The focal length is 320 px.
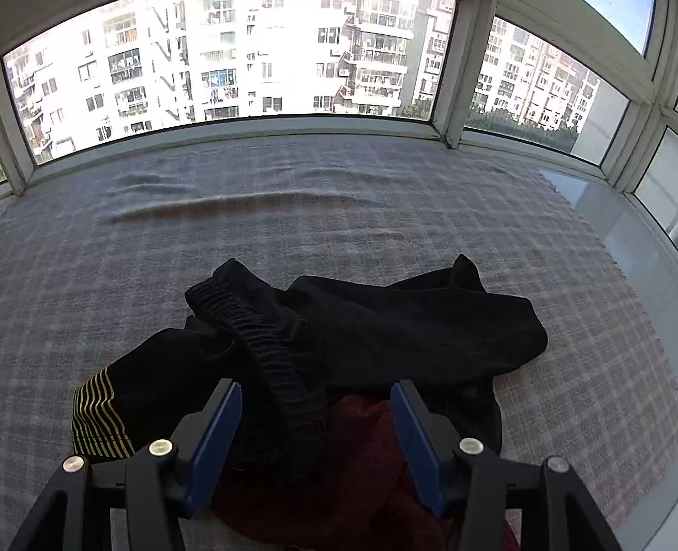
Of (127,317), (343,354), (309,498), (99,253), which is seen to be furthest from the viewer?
(99,253)

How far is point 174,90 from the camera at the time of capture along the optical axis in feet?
1.40

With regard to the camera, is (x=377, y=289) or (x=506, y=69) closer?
(x=377, y=289)

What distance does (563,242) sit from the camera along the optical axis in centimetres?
42.0

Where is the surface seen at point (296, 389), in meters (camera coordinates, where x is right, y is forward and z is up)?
(-0.023, 0.162, -0.061)

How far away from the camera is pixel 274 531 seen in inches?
5.44

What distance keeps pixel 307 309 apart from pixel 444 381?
114 mm

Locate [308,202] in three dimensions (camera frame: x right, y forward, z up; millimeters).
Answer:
(-36, 385, 90)

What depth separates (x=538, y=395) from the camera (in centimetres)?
24.7

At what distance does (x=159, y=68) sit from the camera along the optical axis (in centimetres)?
38.6

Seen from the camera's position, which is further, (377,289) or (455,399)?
(377,289)

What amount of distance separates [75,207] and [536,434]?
2.098 ft

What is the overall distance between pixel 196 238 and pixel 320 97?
14.05 inches

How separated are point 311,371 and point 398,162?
1.313ft

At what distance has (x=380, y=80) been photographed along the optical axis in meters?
0.50

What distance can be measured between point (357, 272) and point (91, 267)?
30.0 centimetres

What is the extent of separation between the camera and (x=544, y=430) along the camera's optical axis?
22.3 cm

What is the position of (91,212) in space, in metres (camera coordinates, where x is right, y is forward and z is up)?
(-0.344, 0.345, 0.098)

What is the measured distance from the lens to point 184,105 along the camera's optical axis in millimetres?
456

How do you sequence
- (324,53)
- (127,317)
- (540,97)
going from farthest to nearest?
(540,97)
(324,53)
(127,317)

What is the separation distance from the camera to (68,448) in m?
0.16

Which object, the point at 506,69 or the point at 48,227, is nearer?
the point at 48,227

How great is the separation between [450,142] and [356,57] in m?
0.24
